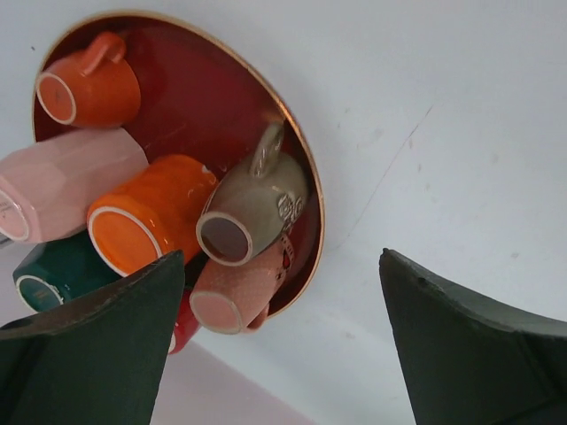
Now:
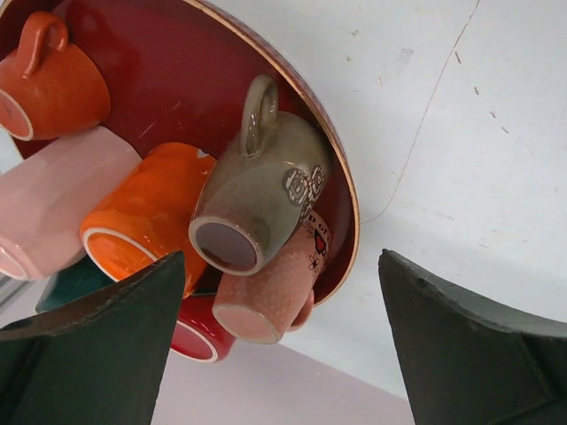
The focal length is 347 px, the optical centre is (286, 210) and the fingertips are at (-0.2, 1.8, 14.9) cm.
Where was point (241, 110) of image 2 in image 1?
[255, 142]
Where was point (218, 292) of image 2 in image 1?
[198, 281]
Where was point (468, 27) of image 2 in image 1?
[419, 126]
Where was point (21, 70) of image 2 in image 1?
[82, 70]
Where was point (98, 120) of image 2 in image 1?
[122, 123]
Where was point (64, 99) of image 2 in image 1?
[107, 99]
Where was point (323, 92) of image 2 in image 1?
[315, 144]
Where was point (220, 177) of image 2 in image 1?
[231, 186]
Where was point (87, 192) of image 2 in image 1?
[99, 178]
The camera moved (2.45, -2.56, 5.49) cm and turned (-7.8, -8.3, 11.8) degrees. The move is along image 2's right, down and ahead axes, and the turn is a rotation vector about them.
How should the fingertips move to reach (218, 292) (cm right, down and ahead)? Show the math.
Match in image 1: (198, 281)
Lens distortion: small
With the camera's turn undone = (198, 281) rotated by (7.8, 8.3, -11.8) degrees = (262, 243)
Disparity in y = 243 − 292 = -49 px
Pixels from centre = 243 − 210 = 33 px
Depth = (focal length × move down − pixels from centre × move ahead) ÷ disparity = (347 × (-2.56) − 33 × 5.49) ÷ (-49) = (-888.32 − 181.17) ÷ (-49) = -1069.49 ÷ (-49) = 21.8 cm
Right of the camera = (x − centre x) × depth ÷ focal length = (218 − 286) × 21.8 ÷ 347 = -4.3 cm
Down from the camera = (y − centre y) × depth ÷ focal length = (292 − 210) × 21.8 ÷ 347 = 5.2 cm
Offset = (right, down, depth) − fingertips = (-4.3, 5.2, 21.8) − (-0.2, 1.8, 14.9) = (-4.1, 3.4, 6.9) cm
Would closing now pinch that exact spot? no
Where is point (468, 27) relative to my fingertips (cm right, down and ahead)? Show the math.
Match in image 1: (419, 126)
Lens distortion: small
With the camera's turn undone = (419, 126) rotated by (7.8, 8.3, -11.8) degrees = (461, 32)
Disparity in x = 461 − 468 = -7 px, too small to triangulate
Depth ≈ 15.1 cm
Right of the camera = (x − centre x) × depth ÷ focal length = (468 − 286) × 15.1 ÷ 347 = 7.9 cm
Down from the camera = (y − centre y) × depth ÷ focal length = (27 − 210) × 15.1 ÷ 347 = -8.0 cm
Offset = (right, down, depth) − fingertips = (7.9, -8.0, 15.1) − (-0.2, 1.8, 14.9) = (8.1, -9.8, 0.2) cm
Would closing now pinch that exact spot? no
